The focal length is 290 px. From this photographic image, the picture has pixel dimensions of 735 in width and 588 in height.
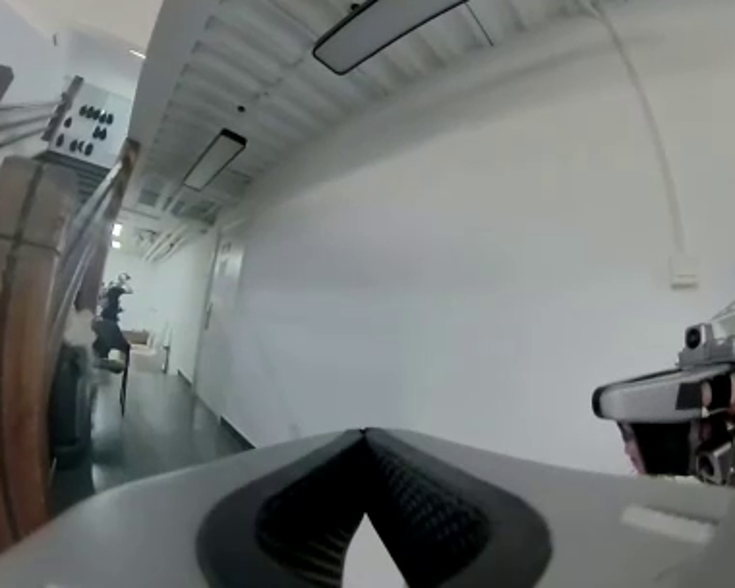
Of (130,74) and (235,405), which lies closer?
(235,405)

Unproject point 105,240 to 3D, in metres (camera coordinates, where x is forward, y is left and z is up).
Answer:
(1.881, 2.135, 0.426)

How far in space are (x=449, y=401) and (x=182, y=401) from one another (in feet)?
10.510

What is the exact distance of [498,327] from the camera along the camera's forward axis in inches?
40.19

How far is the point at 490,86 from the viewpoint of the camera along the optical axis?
119.9 centimetres

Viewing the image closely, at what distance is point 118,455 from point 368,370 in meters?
1.852

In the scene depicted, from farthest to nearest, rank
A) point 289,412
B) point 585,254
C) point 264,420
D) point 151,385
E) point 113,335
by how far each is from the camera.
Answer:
point 151,385
point 113,335
point 264,420
point 289,412
point 585,254

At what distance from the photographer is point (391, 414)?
1.264 meters

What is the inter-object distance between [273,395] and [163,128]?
259.2 cm

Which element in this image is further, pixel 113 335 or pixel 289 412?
pixel 113 335

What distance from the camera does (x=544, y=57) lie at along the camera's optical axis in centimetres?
100.5

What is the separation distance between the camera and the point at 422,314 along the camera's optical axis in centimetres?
126.2

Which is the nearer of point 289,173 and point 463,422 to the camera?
point 463,422

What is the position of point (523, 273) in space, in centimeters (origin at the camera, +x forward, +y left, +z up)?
(99.1, -57.0, 7.3)

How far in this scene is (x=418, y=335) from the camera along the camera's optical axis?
1254 millimetres

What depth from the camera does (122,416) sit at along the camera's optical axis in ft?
6.848

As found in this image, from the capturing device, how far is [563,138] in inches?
36.79

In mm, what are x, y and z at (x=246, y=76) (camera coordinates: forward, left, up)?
(1610, 817, 1473)

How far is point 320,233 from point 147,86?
5.169 ft

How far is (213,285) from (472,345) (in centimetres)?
324.9

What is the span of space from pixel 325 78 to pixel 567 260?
5.809 ft

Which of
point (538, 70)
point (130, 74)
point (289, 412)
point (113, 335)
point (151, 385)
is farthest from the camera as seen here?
point (130, 74)

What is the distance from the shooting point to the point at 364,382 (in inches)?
55.47
